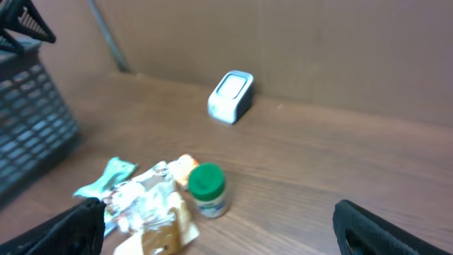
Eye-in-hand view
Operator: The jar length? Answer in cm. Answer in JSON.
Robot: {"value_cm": 10.0}
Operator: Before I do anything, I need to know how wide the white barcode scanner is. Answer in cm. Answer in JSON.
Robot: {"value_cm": 10.8}
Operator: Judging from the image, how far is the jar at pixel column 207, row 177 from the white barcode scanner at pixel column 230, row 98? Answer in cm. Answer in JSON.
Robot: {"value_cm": 26.5}
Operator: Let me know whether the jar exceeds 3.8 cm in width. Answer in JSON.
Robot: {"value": true}
